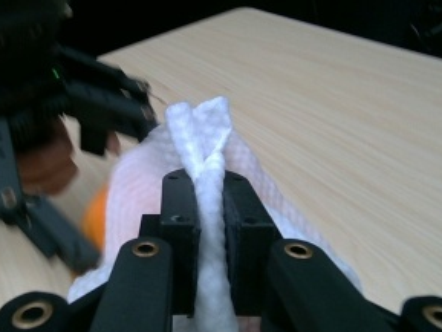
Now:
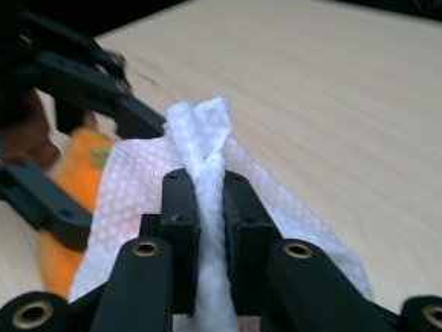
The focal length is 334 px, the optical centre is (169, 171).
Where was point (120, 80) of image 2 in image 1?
moved
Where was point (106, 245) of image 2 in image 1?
hidden
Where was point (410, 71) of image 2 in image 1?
[405, 101]
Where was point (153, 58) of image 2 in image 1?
[161, 77]
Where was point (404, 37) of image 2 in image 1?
[400, 68]
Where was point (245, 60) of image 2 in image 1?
[249, 83]
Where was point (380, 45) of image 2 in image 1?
[377, 74]
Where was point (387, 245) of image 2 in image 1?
[378, 268]
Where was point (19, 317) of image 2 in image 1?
on the gripper
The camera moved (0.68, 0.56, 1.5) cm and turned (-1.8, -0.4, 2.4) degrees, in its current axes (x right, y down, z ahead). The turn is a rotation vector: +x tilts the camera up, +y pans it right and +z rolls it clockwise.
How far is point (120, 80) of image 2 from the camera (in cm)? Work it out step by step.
Match in image 1: it moved, so can't triangulate
Estimated depth ~ 17.0 cm
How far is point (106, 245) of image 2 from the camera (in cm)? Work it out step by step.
Match in image 1: hidden, so can't triangulate
Estimated depth ~ 9.6 cm
